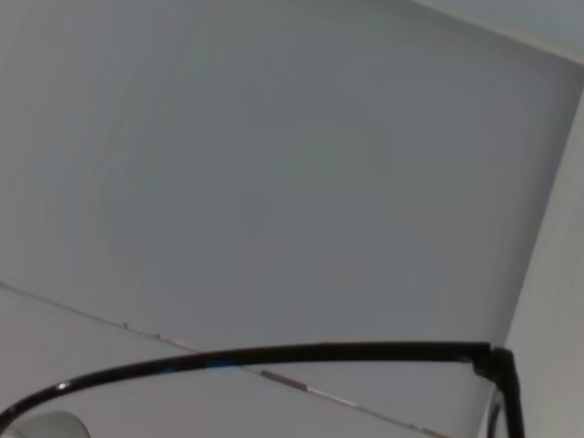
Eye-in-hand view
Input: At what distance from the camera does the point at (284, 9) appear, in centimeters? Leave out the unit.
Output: 76.8
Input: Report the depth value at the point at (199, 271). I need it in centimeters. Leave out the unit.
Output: 74.0
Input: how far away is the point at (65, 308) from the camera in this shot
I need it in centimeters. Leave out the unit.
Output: 72.4
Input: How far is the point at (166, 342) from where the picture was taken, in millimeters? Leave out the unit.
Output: 734
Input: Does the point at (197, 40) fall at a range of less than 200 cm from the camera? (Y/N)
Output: Y
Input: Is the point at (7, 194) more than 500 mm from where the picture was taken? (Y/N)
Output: Y
